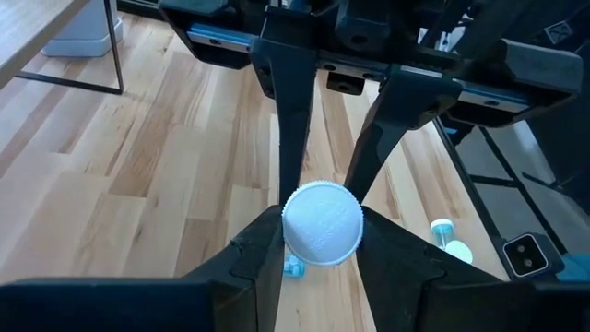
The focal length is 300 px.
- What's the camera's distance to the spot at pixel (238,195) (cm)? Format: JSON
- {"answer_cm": 34.8}
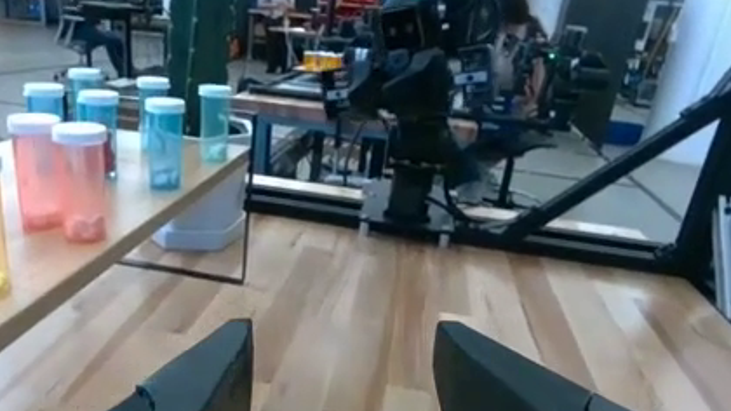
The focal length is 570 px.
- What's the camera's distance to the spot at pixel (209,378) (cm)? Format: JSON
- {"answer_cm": 7.4}
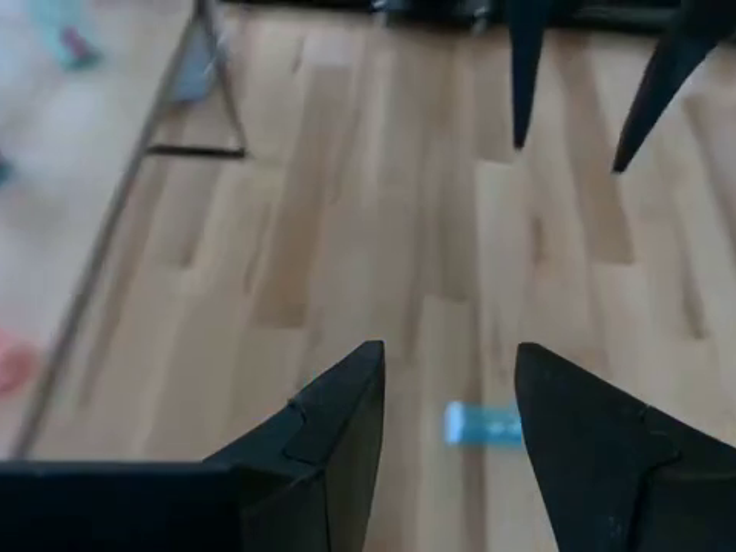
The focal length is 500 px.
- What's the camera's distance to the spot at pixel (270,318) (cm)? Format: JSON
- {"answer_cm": 37.2}
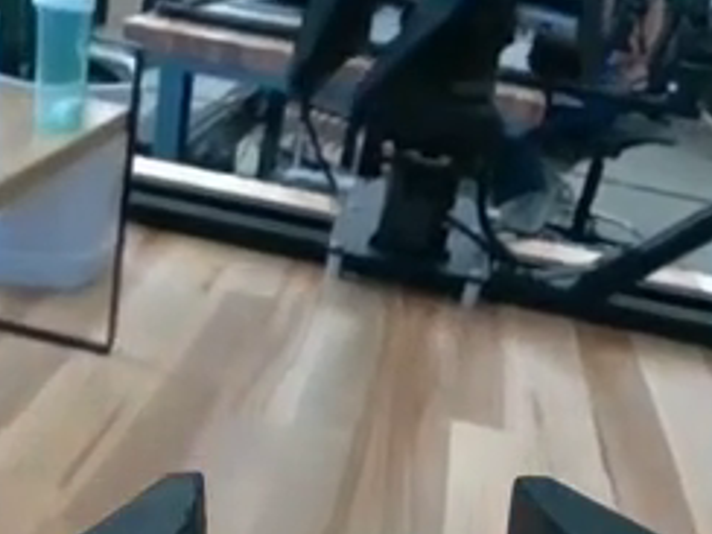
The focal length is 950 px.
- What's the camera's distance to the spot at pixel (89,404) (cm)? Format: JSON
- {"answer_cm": 49.1}
